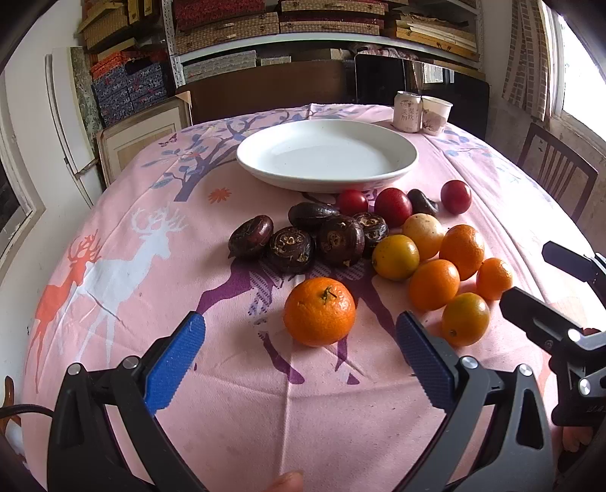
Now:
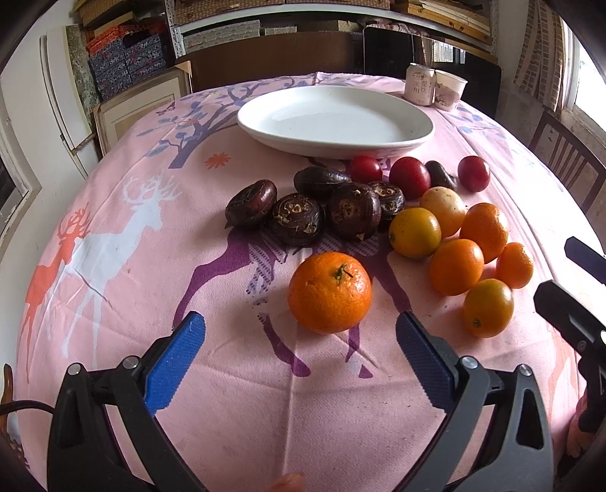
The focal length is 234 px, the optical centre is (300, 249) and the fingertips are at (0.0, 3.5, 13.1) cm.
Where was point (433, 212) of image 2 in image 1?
[412, 237]
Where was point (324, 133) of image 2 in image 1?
[315, 170]
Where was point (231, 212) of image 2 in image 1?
[233, 245]
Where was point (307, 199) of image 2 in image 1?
[300, 232]
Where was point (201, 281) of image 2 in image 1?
[208, 304]
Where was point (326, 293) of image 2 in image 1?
[314, 311]
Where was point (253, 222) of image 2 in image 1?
[253, 253]
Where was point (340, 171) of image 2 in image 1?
[329, 205]
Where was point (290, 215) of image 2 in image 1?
[285, 247]
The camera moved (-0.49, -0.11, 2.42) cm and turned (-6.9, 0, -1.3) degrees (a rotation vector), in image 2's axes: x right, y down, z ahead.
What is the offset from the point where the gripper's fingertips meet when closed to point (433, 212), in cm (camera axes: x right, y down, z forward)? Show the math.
In image 1: (412, 237)
Lens distortion: too large to triangulate
Estimated depth ≈ 15.5 cm
Right of the camera ≈ 10.1 cm
Down from the camera ≈ -2.8 cm
Offset = (right, down, depth) - fingertips = (10.1, -2.8, 15.5) - (0.0, 3.5, 13.1) = (10.1, -6.3, 2.4) cm
Between the fingers? no
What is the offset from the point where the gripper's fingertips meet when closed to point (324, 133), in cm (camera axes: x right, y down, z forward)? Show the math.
In image 1: (315, 170)
Lens distortion: small
Corrected for the turn = (315, 170) rotated by (6.9, 0, 1.3) degrees = (318, 138)
Parallax in x = 318 - 324 = -6 px, too small to triangulate
Estimated depth ≈ 26.4 cm
Right of the camera ≈ 3.0 cm
Down from the camera ≈ -14.4 cm
Offset = (right, down, depth) - fingertips = (3.0, -14.4, 26.4) - (0.0, 3.5, 13.1) = (3.0, -17.9, 13.3) cm
Between the fingers? no
